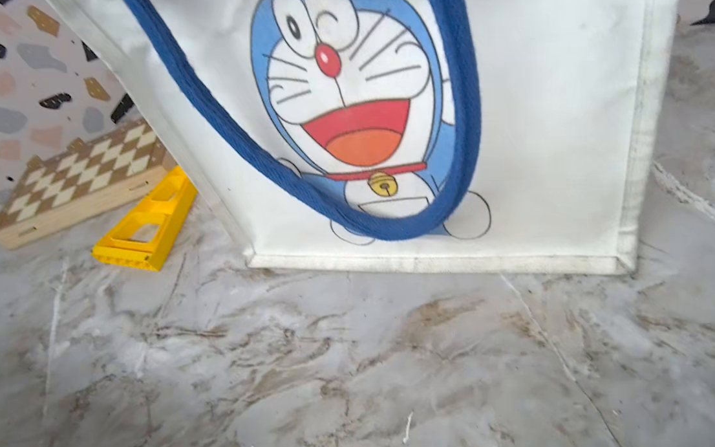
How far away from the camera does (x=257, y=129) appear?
29.2 centimetres

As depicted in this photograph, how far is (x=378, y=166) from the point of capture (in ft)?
0.89

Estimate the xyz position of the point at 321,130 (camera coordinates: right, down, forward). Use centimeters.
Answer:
(-2.0, -5.1, 27.3)

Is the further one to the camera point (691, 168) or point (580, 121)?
point (691, 168)

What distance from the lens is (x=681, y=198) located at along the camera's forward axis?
279 millimetres

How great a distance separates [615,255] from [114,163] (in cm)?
55.8

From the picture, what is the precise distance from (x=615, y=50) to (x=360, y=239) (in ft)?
0.68

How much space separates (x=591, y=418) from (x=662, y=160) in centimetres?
19.6

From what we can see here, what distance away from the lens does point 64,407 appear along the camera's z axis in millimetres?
390

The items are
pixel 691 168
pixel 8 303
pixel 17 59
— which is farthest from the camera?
pixel 17 59

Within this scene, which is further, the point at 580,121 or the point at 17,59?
the point at 17,59

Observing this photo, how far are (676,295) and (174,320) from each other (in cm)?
39.4

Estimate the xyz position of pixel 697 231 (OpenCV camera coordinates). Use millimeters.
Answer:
(223, 5, 260)

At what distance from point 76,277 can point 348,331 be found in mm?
349

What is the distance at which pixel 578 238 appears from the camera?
0.887 ft

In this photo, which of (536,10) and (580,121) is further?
(580,121)

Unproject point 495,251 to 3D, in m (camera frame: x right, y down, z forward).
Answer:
(0.100, 0.019, 0.301)

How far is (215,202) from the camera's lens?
36.8 cm

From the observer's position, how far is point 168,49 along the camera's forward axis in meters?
0.25

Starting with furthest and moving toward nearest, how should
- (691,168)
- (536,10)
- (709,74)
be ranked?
(709,74), (691,168), (536,10)

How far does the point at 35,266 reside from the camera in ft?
1.82

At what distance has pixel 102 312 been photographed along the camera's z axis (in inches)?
17.84

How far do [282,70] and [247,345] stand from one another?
7.86 inches
